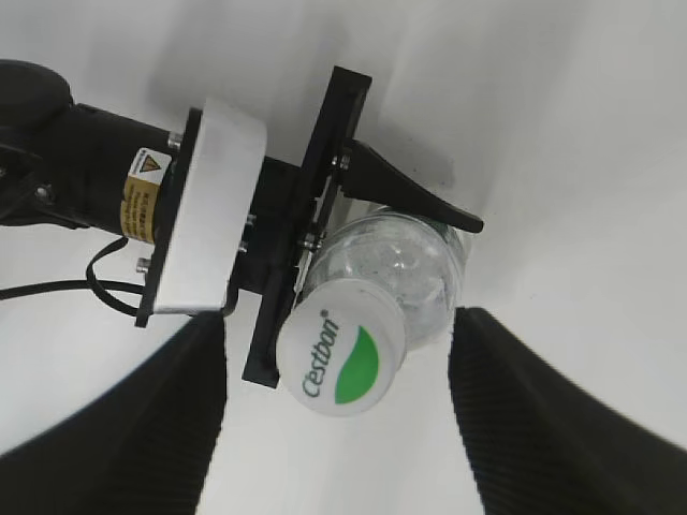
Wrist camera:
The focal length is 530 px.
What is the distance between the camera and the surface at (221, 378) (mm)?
114
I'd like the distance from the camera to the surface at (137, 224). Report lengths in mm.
264
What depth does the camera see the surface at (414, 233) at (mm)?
214
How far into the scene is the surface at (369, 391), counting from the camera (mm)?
144
